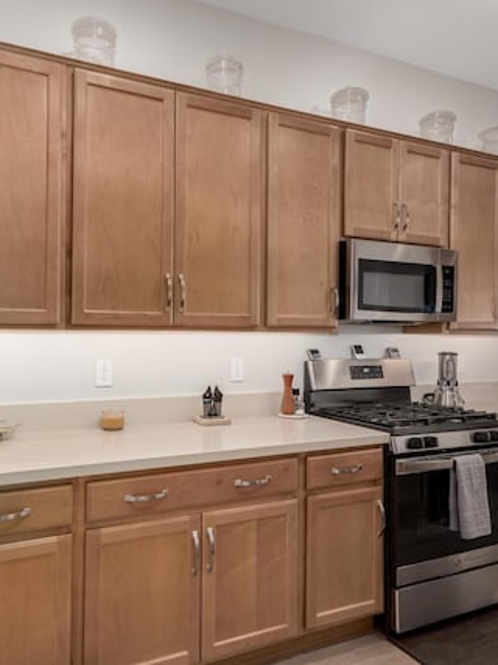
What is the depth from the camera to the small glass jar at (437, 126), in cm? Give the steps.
Edges: (418, 126), (455, 126)
Real span across the view ≈ 22.2 cm
Span in pixels = 455 − 418 = 37 px
Focal length ≈ 520 px
Distance = focal length × real span / span in pixels = 520 × 22.2 / 37 = 312.0 cm
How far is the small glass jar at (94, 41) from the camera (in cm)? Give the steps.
Edges: (93, 16), (94, 63)
Real span across the view ≈ 20.1 cm
Span in pixels = √((94 − 93)² + (63 − 16)²) = 47 px
Distance = focal length × real span / span in pixels = 520 × 20.1 / 47 = 222.4 cm
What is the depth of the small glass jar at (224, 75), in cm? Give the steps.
Edges: (224, 54), (224, 93)
Real span across the view ≈ 18.8 cm
Span in pixels = 93 − 54 = 39 px
Distance = focal length × real span / span in pixels = 520 × 18.8 / 39 = 250.7 cm
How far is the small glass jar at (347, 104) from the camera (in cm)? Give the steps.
Edges: (329, 104), (367, 104)
Real span across the view ≈ 20.6 cm
Span in pixels = 367 − 329 = 38 px
Distance = focal length × real span / span in pixels = 520 × 20.6 / 38 = 281.9 cm
